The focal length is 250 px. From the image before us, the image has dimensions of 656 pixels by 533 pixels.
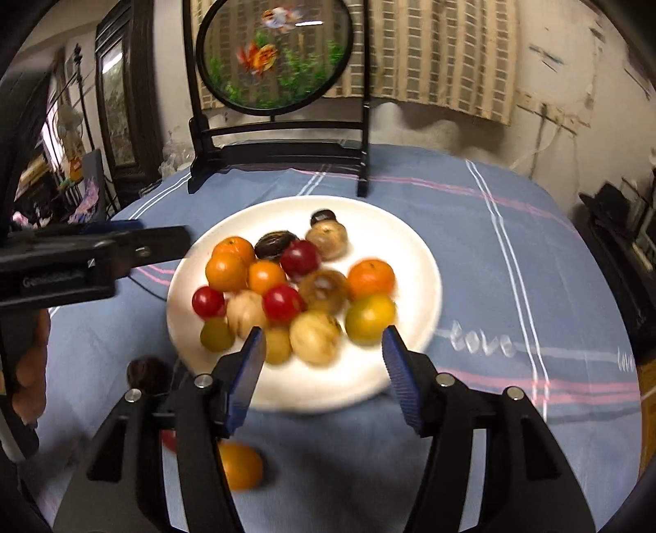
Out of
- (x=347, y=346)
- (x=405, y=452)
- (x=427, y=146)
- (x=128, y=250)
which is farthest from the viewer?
(x=427, y=146)

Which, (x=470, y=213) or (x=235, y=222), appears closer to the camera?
(x=235, y=222)

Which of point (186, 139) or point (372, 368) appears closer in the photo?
point (372, 368)

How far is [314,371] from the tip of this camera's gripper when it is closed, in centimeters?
6.8

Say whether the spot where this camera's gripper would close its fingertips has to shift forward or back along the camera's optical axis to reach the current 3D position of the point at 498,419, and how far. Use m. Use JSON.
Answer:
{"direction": "back", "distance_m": 0.078}

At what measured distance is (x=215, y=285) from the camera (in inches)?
7.89

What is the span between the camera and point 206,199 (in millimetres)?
399

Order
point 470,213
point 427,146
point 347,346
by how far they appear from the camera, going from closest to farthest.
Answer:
point 347,346 → point 470,213 → point 427,146

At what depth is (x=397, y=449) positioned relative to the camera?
0.134 meters

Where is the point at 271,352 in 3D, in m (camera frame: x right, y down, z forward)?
(-0.039, 0.062, 0.176)

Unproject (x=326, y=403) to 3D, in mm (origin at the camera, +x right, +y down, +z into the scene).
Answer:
(1, 82, 137)

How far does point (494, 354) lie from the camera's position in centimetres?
17.4

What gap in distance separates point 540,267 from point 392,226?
0.210 metres

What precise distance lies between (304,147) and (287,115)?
72.4 cm

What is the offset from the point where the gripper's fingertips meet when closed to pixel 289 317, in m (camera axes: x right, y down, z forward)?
(-0.027, 0.000, 0.051)

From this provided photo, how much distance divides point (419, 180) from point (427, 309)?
0.975ft

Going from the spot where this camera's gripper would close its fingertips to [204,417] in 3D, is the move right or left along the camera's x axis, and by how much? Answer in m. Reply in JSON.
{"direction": "left", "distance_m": 0.034}

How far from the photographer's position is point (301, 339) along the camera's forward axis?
0.170 metres

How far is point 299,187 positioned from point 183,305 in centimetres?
28.5

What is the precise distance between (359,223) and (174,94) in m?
1.507

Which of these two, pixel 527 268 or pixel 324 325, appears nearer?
pixel 324 325

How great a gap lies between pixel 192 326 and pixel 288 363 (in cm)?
9.3

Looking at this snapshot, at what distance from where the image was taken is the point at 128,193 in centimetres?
132.9

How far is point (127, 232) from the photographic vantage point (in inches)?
3.44

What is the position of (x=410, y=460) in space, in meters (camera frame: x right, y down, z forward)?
(0.058, 0.131, 0.127)

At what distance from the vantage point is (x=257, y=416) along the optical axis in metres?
0.159

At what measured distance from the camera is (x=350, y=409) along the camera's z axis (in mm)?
160
